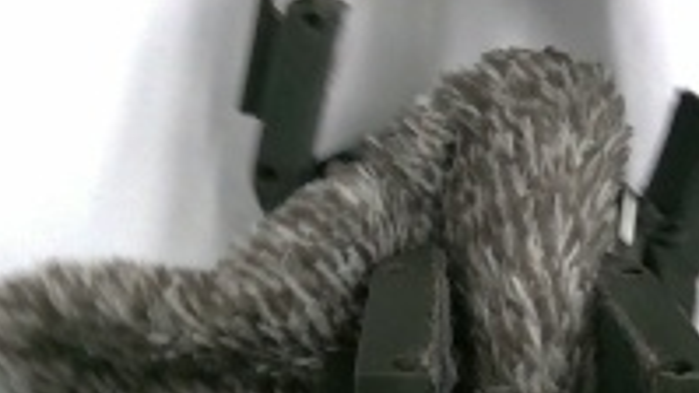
<question>Given the surface at column 697, row 292 and the surface at column 223, row 201, return the one farther from the camera.</question>
<answer>the surface at column 223, row 201</answer>
<question>Need depth of the surface at column 395, row 391 from the camera. Measure in inches.</question>
<answer>approx. 2.7 in</answer>
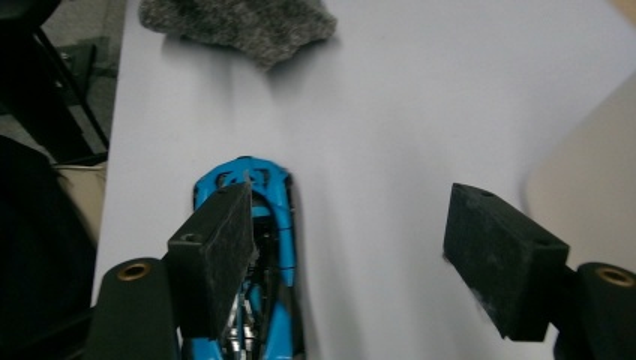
<question>Given the surface at column 560, row 96 and the surface at column 69, row 149, return the one farther from the camera.</question>
<answer>the surface at column 69, row 149</answer>
<question>Need depth of the surface at column 99, row 185 from the camera. Measure in inches.</question>
<answer>approx. 13.9 in</answer>
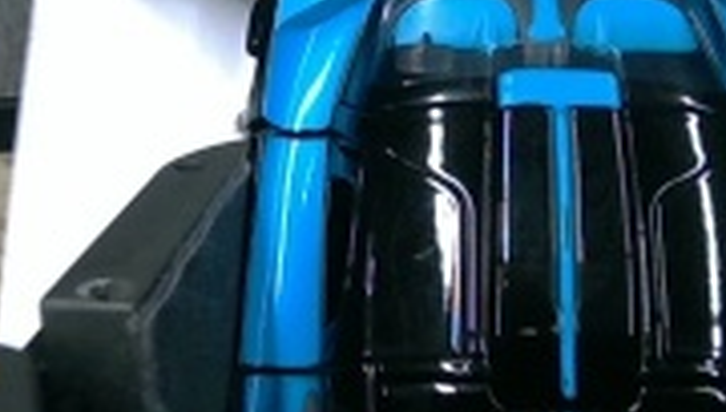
<question>Given the surface at column 227, row 58 and the surface at column 530, row 397, return the one farther from the camera.</question>
<answer>the surface at column 227, row 58</answer>
<question>Need depth of the surface at column 719, row 86 from the camera. Measure in inches.</question>
<answer>approx. 3.3 in</answer>
